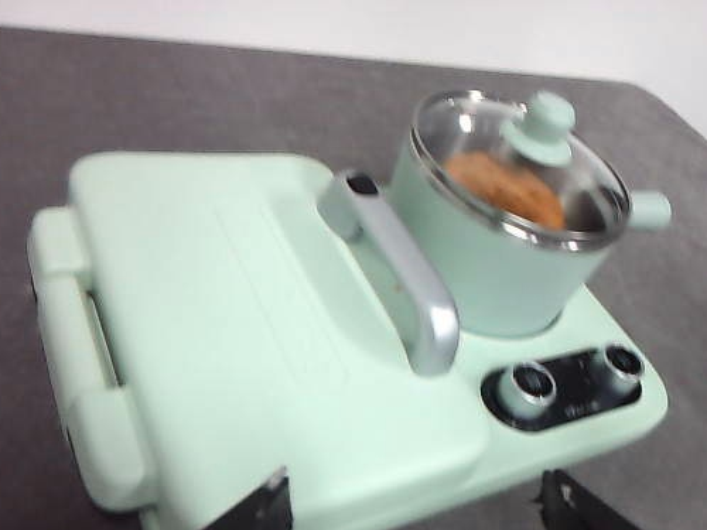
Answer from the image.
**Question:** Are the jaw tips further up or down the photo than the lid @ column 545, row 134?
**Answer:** down

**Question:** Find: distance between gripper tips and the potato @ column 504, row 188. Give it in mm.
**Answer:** 319 millimeters

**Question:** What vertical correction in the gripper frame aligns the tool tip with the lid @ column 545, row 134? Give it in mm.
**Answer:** up by 51 millimeters

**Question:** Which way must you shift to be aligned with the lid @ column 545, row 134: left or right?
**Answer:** right

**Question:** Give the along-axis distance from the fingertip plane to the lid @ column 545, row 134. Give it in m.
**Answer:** 0.310 meters

